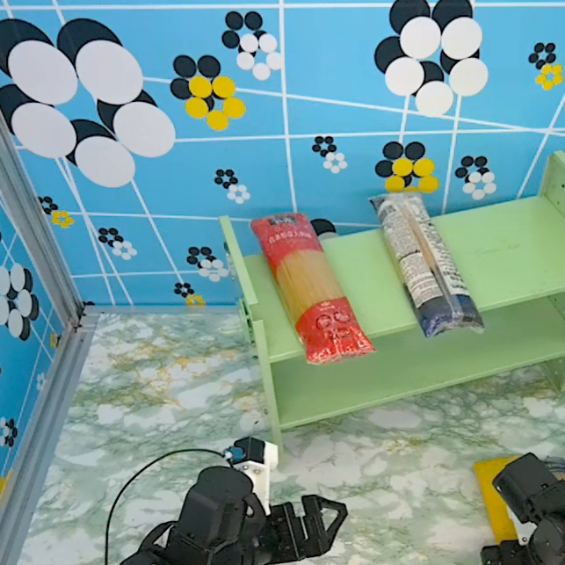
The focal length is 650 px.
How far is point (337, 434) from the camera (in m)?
1.052
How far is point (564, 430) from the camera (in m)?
1.053
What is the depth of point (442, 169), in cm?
105.0
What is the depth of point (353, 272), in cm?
89.2
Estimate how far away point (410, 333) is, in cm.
83.4
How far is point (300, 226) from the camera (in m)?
0.913
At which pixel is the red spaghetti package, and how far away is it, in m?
(331, 327), 0.768 m
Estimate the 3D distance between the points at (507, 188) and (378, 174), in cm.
21.9
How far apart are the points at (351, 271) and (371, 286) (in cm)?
4.8
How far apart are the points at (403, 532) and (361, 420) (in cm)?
20.4
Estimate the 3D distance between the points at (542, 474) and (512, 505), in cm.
5.4
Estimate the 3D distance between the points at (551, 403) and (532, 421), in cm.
5.4
